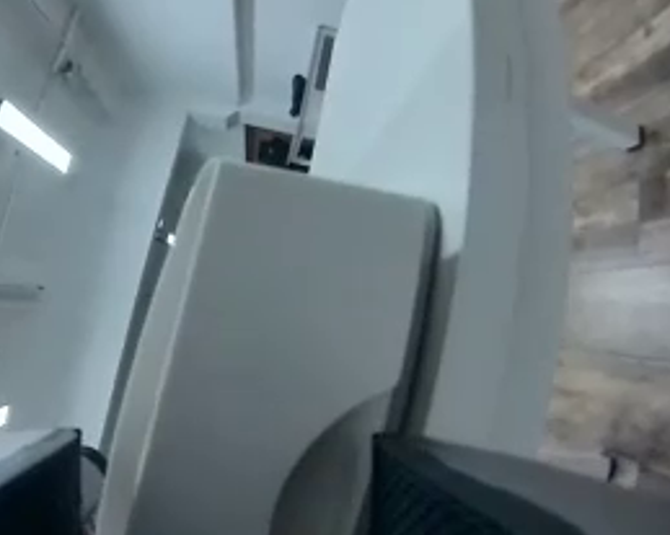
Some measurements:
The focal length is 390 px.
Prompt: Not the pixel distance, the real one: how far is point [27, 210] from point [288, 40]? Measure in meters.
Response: About 3.207 m

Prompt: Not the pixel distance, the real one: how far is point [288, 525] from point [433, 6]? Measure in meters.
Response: About 0.245 m

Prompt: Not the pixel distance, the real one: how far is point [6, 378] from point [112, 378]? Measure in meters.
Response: About 1.340 m

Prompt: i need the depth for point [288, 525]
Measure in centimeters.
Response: About 11.6 cm

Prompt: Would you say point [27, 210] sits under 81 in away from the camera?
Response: No

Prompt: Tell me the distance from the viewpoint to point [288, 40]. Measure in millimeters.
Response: About 3253 mm

